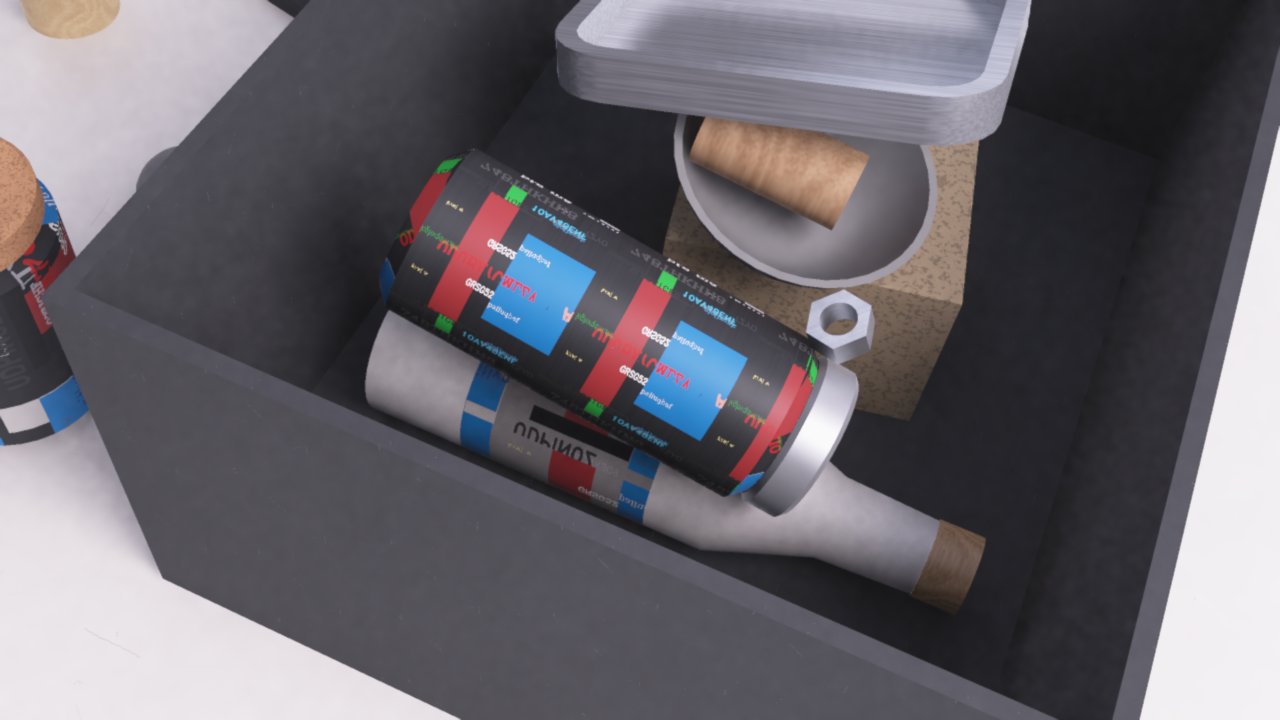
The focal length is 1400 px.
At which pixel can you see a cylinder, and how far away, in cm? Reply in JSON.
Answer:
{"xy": [783, 165], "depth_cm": 47.9}

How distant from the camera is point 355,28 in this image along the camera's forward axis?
472 millimetres

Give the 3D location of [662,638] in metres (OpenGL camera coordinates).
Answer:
(0.006, -0.074, -0.372)

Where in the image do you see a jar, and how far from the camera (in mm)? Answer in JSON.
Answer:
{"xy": [617, 333], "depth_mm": 432}

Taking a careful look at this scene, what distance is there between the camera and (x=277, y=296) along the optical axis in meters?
0.496

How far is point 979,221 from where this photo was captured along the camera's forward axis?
0.645m

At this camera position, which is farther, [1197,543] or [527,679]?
[1197,543]

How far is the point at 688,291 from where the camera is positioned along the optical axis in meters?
0.443

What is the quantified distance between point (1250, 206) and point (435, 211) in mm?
252

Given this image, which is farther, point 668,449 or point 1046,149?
point 1046,149

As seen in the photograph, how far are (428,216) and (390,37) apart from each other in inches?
4.14

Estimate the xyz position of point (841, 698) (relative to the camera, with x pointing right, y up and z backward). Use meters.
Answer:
(0.051, -0.086, -0.354)

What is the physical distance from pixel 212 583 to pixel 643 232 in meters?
0.243

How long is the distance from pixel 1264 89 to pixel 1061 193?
18.9cm

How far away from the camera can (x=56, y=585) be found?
0.507 meters

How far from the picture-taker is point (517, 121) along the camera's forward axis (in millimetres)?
656

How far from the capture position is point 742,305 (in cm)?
45.3

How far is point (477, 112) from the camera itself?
0.614m
